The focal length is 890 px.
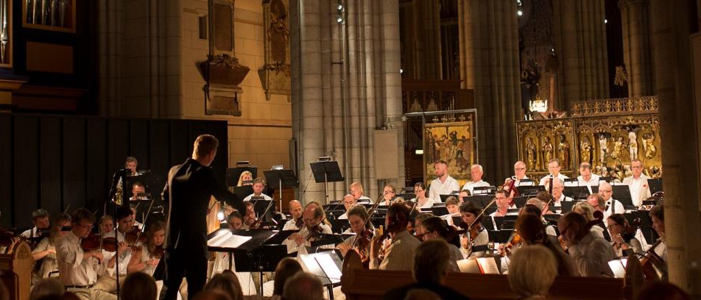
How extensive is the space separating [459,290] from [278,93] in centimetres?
1429

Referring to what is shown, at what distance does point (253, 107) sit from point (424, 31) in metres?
12.6

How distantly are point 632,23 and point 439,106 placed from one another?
8772mm

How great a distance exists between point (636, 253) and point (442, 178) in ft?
19.8

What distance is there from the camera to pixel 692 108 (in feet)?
16.8

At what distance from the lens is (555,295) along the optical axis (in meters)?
5.14

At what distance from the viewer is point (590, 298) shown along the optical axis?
201 inches

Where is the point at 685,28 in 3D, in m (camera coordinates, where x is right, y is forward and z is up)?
(1.95, 5.22, 0.71)

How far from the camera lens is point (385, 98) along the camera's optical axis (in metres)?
15.7

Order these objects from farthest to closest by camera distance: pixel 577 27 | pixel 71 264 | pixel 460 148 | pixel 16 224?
pixel 577 27
pixel 460 148
pixel 16 224
pixel 71 264

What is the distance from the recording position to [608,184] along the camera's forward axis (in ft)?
37.4

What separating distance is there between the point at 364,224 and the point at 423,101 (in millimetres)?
13425

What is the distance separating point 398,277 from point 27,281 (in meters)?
2.88

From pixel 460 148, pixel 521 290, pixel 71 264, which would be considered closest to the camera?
pixel 521 290

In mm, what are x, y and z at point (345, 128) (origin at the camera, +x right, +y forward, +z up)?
(-85, 15400, 378)

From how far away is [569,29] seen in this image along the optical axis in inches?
1004

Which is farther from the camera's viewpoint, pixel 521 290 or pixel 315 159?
pixel 315 159

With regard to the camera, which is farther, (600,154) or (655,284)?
(600,154)

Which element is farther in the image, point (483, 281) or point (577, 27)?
point (577, 27)

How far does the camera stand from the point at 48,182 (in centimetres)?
1459

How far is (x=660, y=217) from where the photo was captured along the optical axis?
6674 mm

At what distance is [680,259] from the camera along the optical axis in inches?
208

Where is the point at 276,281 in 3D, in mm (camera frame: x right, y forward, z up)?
(-424, 5076, -751)
